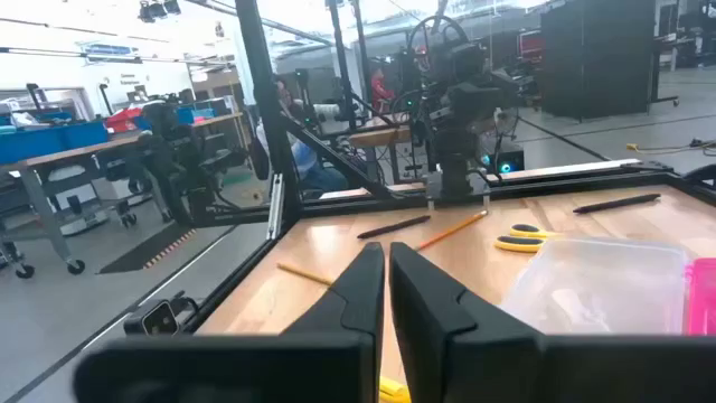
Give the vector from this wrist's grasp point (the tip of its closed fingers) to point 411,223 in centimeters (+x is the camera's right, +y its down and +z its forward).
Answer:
(8.7, 2.4, 55.7)

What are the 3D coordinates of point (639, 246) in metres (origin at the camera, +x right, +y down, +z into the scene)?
(0.317, 0.053, 0.402)

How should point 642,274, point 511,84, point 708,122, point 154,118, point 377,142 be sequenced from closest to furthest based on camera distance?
point 642,274 < point 511,84 < point 154,118 < point 377,142 < point 708,122

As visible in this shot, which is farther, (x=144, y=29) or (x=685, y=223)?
(x=144, y=29)

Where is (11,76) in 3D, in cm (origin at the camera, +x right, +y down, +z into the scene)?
(-380.3, -135.3, 393.2)

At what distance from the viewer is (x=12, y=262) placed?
345.7 centimetres

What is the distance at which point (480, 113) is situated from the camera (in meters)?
0.531

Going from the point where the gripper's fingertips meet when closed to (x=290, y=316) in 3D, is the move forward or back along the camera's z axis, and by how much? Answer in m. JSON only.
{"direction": "forward", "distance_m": 0.342}

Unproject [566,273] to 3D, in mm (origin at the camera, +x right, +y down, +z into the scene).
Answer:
(249, 88, 427)

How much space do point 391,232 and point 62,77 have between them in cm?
539.3

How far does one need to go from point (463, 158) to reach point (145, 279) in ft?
9.603

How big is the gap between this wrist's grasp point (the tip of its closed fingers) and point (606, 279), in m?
0.401

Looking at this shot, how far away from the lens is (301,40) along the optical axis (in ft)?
14.080

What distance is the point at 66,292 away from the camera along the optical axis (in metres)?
2.871

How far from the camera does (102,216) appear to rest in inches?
184.40

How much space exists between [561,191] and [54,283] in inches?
154.93

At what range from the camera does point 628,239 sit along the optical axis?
48.7cm

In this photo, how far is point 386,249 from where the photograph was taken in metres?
0.585

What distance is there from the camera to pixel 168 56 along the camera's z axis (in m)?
5.116

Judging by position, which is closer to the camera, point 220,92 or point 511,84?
point 511,84

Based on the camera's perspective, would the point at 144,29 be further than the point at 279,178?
Yes

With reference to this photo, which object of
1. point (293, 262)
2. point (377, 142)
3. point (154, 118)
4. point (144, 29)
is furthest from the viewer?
point (144, 29)

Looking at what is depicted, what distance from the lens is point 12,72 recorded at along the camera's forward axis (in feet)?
12.940

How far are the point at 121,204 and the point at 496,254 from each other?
4.932 m

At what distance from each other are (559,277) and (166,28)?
19.725 ft

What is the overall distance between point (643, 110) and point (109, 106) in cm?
710.2

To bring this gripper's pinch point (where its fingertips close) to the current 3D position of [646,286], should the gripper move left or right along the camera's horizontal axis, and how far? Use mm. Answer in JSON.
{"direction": "right", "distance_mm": 294}
